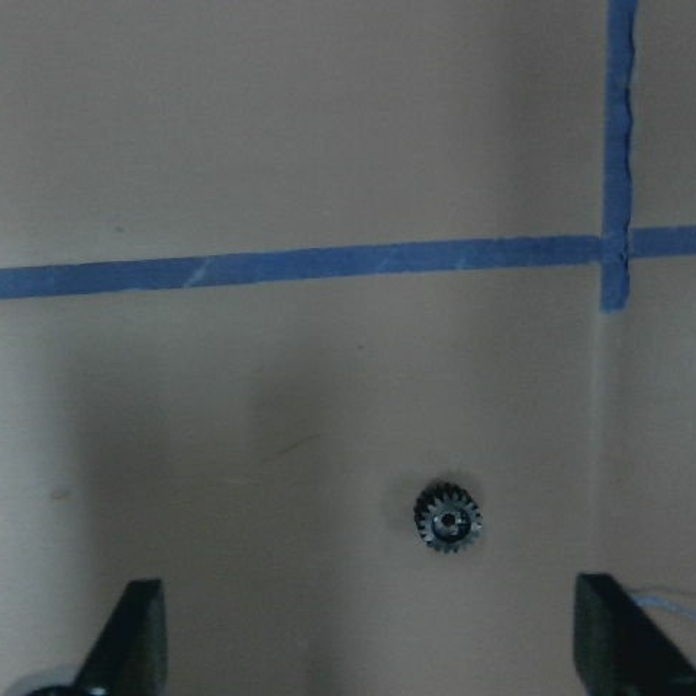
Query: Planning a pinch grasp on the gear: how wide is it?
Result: 2.2 centimeters
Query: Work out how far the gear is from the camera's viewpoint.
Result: 23.5 centimeters
